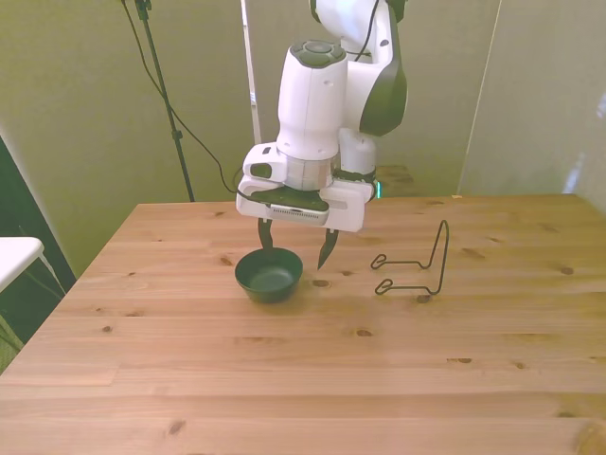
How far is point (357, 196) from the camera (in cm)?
53.9
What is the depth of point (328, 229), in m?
0.59
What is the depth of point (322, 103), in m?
0.45
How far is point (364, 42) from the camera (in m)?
0.64
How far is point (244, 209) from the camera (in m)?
0.58
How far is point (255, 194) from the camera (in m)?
0.56
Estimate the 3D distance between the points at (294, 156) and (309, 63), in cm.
11.7
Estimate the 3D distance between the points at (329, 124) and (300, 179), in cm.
8.4
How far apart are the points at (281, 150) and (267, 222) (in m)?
0.14
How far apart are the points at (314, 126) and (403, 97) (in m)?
0.15
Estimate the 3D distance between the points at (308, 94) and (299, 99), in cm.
1.2
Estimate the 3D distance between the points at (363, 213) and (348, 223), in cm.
2.7
